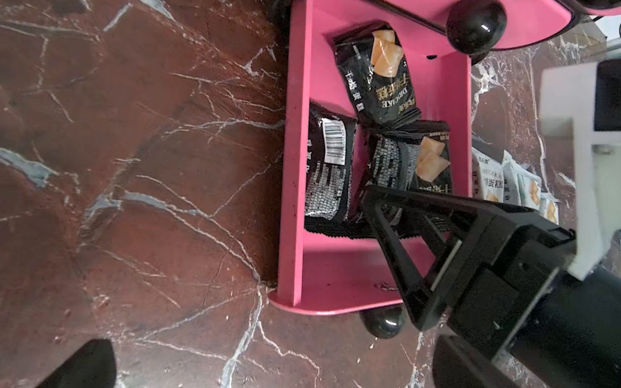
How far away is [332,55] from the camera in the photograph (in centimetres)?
23.7

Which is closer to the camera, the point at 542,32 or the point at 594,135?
the point at 594,135

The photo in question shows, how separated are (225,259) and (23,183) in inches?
4.20

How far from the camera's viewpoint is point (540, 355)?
167 millimetres

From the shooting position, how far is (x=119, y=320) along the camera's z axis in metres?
0.163

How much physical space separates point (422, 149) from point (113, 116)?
0.218 m

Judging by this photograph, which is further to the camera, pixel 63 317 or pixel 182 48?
pixel 182 48

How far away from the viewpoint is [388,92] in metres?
0.239

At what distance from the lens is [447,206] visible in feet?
0.606

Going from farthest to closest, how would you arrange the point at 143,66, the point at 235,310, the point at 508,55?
the point at 508,55
the point at 235,310
the point at 143,66

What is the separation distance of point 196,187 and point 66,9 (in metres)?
0.107

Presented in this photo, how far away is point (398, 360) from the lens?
288 millimetres

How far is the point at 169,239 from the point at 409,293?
0.132 meters

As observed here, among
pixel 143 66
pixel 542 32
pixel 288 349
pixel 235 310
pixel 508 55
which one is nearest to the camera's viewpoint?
pixel 143 66

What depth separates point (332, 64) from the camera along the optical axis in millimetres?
237

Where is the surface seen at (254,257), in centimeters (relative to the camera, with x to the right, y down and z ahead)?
(-3.6, 3.6, 21.0)

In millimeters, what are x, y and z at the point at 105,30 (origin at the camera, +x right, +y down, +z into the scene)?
(-107, -80, 159)

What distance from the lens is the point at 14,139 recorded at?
5.34 inches

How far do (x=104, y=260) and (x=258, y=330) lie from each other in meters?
0.098

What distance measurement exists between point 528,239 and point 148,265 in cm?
18.6

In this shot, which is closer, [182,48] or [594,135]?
[594,135]

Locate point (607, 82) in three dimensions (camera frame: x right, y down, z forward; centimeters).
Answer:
(12.6, -4.6, 15.6)

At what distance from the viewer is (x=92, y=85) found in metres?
0.155
